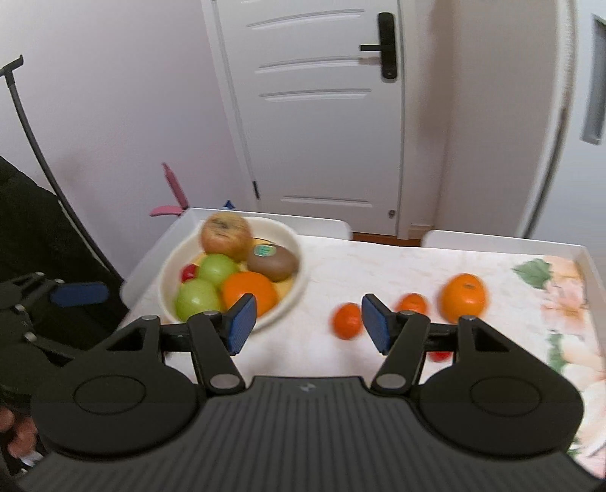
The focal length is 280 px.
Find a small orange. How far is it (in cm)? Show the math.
Location: (346, 319)
Edges: (343, 303), (348, 340)
Size in the image = sqrt((348 - 343)**2 + (340 - 303)**2) = 37 px
True size ~ 3.9 cm
Distance from the camera = focal length * true size / size in the image = 280 * 3.9 / 37 = 29.5 cm
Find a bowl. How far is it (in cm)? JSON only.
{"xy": [167, 272], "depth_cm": 35.2}
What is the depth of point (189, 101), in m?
1.001
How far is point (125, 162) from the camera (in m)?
0.762
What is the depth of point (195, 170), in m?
1.123
